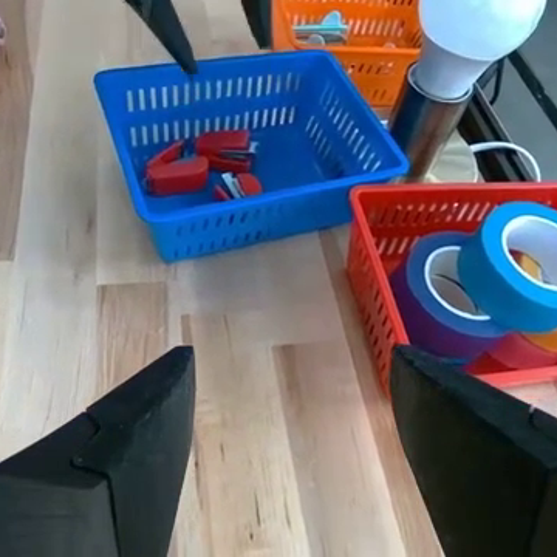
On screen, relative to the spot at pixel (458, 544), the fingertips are higher.
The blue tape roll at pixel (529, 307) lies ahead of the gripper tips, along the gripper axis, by 0.106 m.
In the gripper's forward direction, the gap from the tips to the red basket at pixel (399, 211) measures 0.179 m.
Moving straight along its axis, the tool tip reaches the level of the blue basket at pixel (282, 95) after 0.266 m.
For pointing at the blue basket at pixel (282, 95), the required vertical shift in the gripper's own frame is up.
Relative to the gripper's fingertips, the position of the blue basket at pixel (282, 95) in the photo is higher.
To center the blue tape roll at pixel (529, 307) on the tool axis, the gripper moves 0.112 m right and 0.033 m down.
